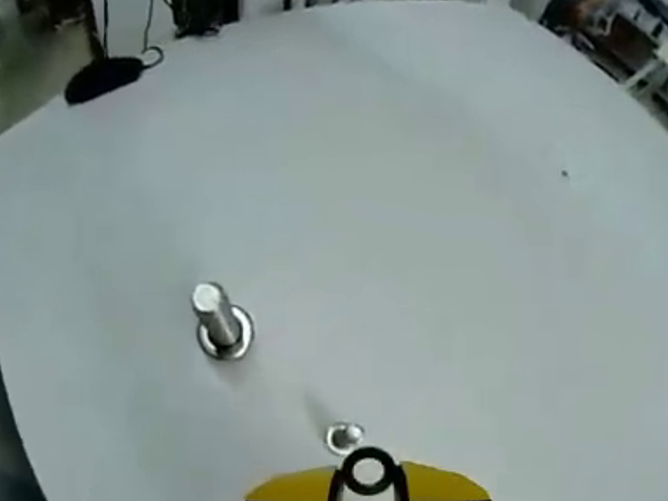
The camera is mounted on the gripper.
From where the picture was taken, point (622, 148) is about 46 cm away.
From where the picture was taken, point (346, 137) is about 35 cm away.
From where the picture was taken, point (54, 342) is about 21 cm away.
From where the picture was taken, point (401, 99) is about 40 cm away.
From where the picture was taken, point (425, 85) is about 43 cm away.
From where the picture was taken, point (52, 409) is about 19 cm away.
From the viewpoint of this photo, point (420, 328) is 25 cm away.
